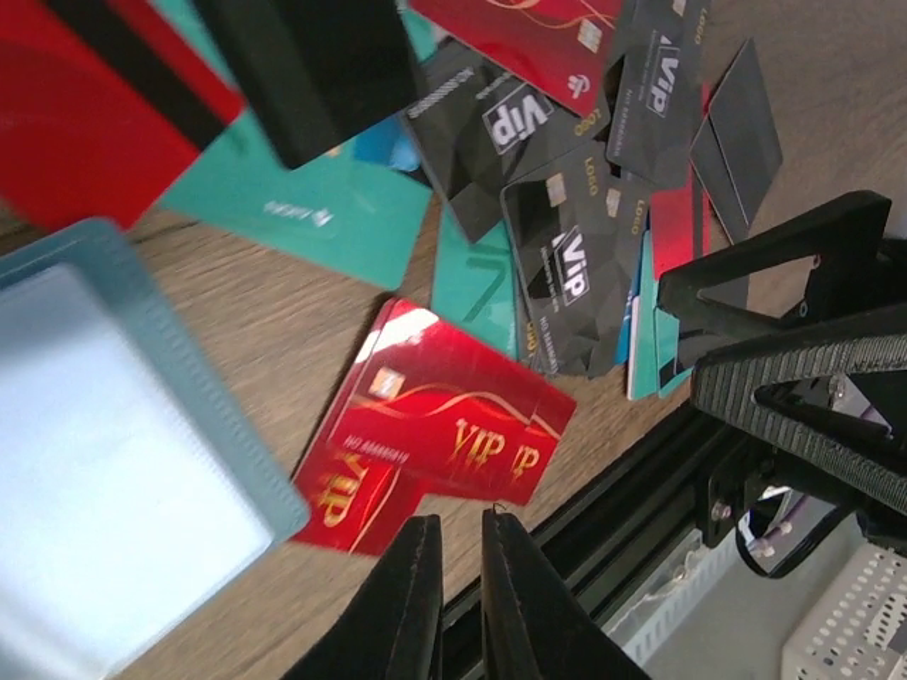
Is the red card @ <111, 105> at a larger or smaller distance from the camera than the black card @ <486, 128>? Say farther or closer. Answer: closer
To end up at the red card @ <111, 105>, should the teal card @ <474, 291> be nudged left or right? Answer: left
Would getting the red card @ <111, 105> to the teal card @ <474, 291> involve moving it closer to the camera or farther from the camera? Answer: farther
Moving the black card @ <486, 128> toward the red card @ <111, 105>: is that a move to the left or to the right in this view? Answer: left
Where is the black card @ <486, 128> vertically in the frame compared to the teal card @ <474, 291>, up or down? Answer: up
If the teal card @ <474, 291> were slid to the red card @ <111, 105>, which way would it move in the image, down or up? Answer: up
